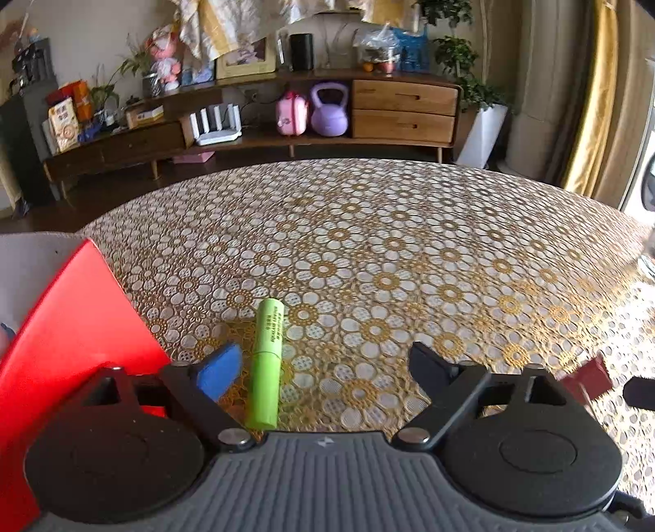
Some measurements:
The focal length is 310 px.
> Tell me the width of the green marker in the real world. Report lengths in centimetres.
1.7 cm
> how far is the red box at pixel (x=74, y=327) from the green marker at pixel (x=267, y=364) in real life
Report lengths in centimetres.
10.3 cm
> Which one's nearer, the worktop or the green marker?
the green marker
